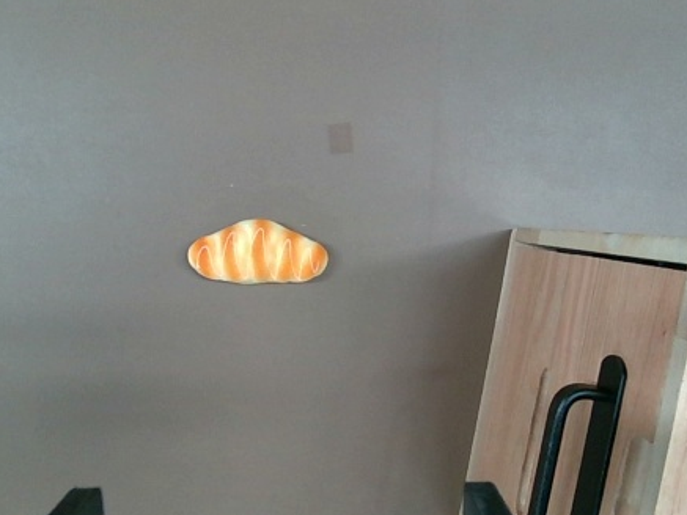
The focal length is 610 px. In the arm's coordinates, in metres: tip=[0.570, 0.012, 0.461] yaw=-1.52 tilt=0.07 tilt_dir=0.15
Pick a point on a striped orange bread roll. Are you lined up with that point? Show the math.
Striped orange bread roll: pixel (252, 250)
Going straight down, the gripper lands at: (314, 278)
Gap right in the picture ≈ -0.058 m
Gap up in the picture ≈ 0.032 m
Picture right, in the arm's axes = (cos(yaw), sin(yaw)) = (cos(-1.52), sin(-1.52)) = (0.051, -0.999)
Picture up, in the arm's axes = (-sin(yaw), cos(yaw)) = (0.999, 0.051)
Move = gap right × picture right + gap up × picture up = -0.058 × (0.051, -0.999) + 0.032 × (0.999, 0.051) = (0.029, 0.060) m
Target = tip + move = (0.570, 0.012) + (0.029, 0.060) = (0.599, 0.072) m
Length of the move = √(0.029² + 0.060²) = 0.067 m
Lined up (within 0.02 m)? 0.067 ≥ 0.02, so no
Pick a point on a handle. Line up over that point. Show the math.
Handle: pixel (606, 394)
Going straight down, the gripper lands at: (314, 278)
Gap right in the picture ≈ 0.176 m
Gap up in the picture ≈ -0.042 m
Picture right, in the arm's axes = (cos(yaw), sin(yaw)) = (cos(-1.52), sin(-1.52)) = (0.051, -0.999)
Picture up, in the arm's axes = (-sin(yaw), cos(yaw)) = (0.999, 0.051)
Move = gap right × picture right + gap up × picture up = 0.176 × (0.051, -0.999) + (-0.042) × (0.999, 0.051) = (-0.033, -0.178) m
Target = tip + move = (0.570, 0.012) + (-0.033, -0.178) = (0.537, -0.166) m
Length of the move = √((-0.033)² + (-0.178)²) = 0.181 m
Already lined up (within 0.02 m)? 0.181 ≥ 0.02, so no
